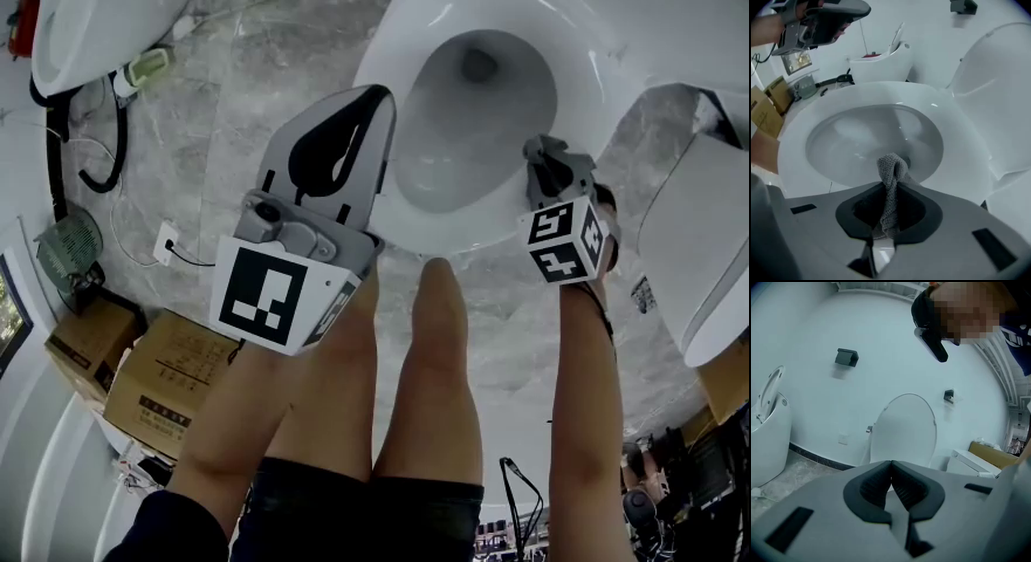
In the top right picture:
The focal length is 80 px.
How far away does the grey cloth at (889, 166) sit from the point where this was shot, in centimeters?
9.9 cm
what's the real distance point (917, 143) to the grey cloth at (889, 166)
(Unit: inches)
11.1 in
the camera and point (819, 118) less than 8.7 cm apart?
No
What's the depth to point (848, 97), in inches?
8.0 in
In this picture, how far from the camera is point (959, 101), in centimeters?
22.2 cm
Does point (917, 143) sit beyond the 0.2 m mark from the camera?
Yes
